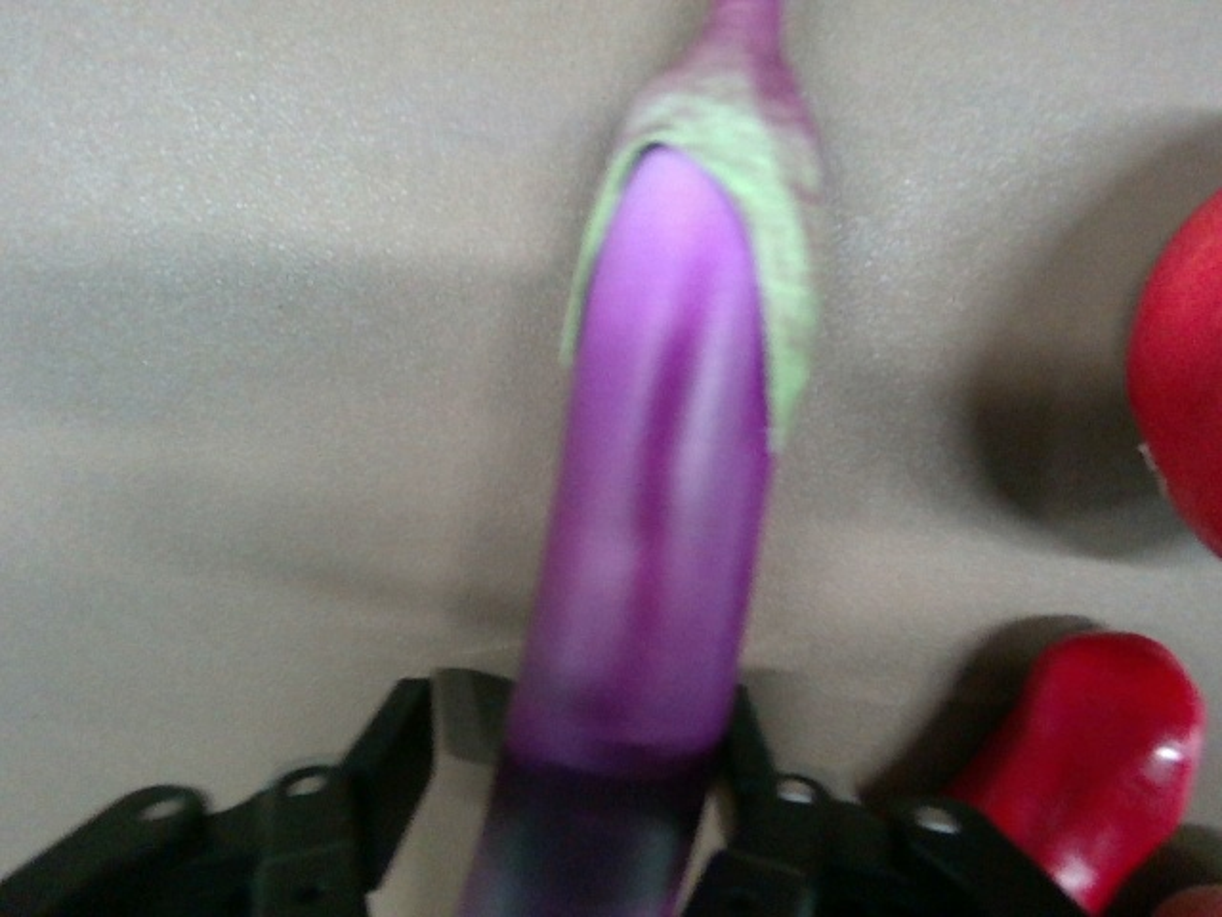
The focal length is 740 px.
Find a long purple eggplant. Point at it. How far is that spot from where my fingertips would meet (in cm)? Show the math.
Where the fingertips would meet: pixel (570, 746), depth ≈ 16.4 cm
Long purple eggplant: pixel (694, 304), depth ≈ 10.4 cm
Ahead = object depth - fingertip depth = 10.4 - 16.4 = -6.0 cm
Right of the fingertips ≈ 2.1 cm
Down from the fingertips ≈ -8.5 cm
Straight-line distance = √(ahead² + right² + down²) = √((-6.0)² + 2.1² + (-8.5)²) = 10.6 cm
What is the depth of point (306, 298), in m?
0.140
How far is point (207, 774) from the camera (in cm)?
16.5
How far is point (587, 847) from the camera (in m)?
0.121
